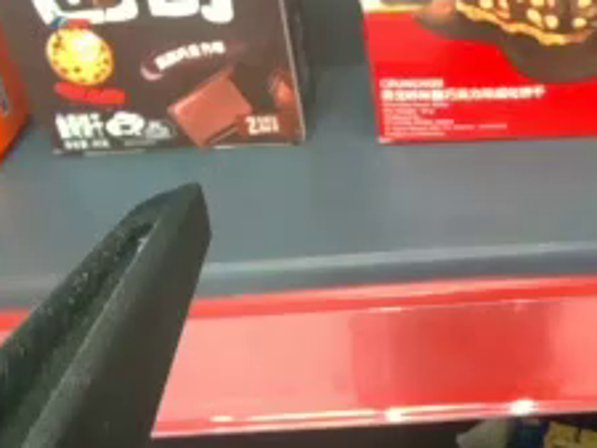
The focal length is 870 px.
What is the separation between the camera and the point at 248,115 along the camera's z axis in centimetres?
31.3

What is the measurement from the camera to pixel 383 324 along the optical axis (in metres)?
0.250

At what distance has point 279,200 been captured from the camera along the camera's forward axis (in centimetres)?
29.1

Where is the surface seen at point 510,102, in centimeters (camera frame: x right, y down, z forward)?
(7.2, -4.2, 29.1)

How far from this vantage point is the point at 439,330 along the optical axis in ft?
0.812

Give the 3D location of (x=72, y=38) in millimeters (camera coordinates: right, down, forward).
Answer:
(-71, -60, 305)

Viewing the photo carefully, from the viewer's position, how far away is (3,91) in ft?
1.108

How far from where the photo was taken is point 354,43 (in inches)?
14.88

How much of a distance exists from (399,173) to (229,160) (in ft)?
0.200

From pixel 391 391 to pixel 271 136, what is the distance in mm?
108

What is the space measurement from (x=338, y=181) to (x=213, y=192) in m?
0.041

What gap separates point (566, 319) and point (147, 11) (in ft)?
0.539

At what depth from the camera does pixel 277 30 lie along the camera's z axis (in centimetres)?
29.4

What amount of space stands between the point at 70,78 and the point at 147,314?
0.218m

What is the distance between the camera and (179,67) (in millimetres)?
306

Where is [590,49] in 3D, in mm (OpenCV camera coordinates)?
(95, -58, 275)

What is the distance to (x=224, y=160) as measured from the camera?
316mm

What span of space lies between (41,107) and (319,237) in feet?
0.384
